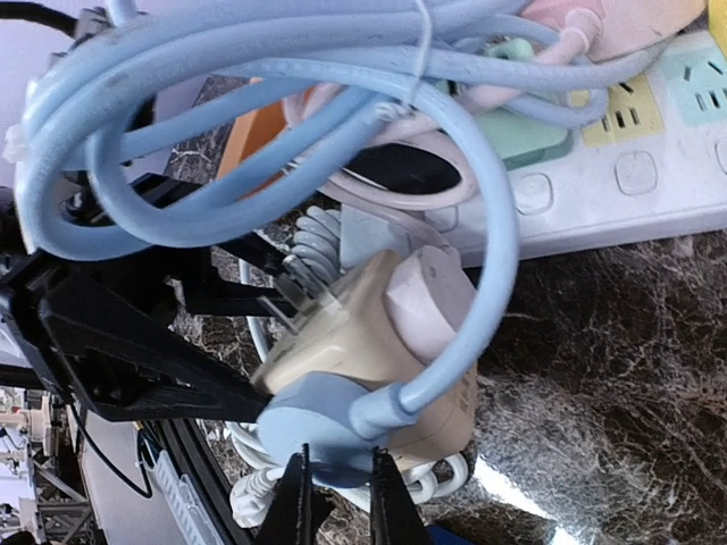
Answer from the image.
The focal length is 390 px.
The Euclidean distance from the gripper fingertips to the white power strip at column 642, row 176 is 136 millimetres.
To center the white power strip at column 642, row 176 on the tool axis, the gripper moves 103 millimetres right and 71 millimetres up.
